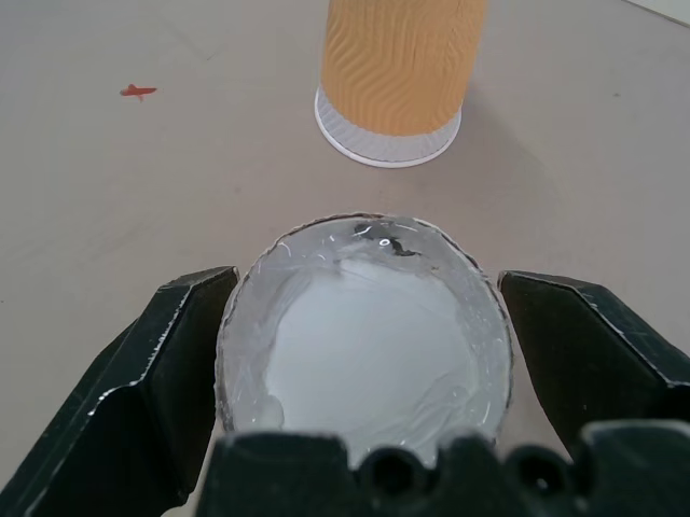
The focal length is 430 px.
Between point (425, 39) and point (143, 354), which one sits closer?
point (143, 354)

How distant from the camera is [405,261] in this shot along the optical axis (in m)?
0.09

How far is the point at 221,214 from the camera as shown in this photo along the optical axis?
0.17 metres

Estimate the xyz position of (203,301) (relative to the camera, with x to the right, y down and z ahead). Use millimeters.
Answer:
(-26, 8, 82)

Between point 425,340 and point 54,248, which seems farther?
point 54,248

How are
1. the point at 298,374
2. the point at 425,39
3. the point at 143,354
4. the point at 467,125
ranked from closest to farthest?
the point at 143,354 < the point at 298,374 < the point at 425,39 < the point at 467,125

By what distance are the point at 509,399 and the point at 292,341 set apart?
0.139 feet

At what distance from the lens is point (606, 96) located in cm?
20.3

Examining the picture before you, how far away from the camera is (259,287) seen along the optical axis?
3.36 inches

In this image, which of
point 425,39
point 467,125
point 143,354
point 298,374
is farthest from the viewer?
point 467,125

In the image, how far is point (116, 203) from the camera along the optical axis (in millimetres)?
169

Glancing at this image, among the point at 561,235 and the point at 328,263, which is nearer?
the point at 328,263

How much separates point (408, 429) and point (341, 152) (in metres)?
0.13

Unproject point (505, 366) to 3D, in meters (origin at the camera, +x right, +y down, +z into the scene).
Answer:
(0.031, 0.021, 0.081)

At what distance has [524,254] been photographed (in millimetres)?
163

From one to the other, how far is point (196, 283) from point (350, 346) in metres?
0.03

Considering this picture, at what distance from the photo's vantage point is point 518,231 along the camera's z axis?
16.8cm

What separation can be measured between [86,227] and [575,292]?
6.54 inches

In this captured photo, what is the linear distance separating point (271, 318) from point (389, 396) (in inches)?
1.09

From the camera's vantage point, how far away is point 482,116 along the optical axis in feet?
0.64

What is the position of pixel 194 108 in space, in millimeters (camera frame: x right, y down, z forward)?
(-67, -68, 194)

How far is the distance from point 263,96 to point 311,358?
151 mm

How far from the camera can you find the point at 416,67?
5.93 inches
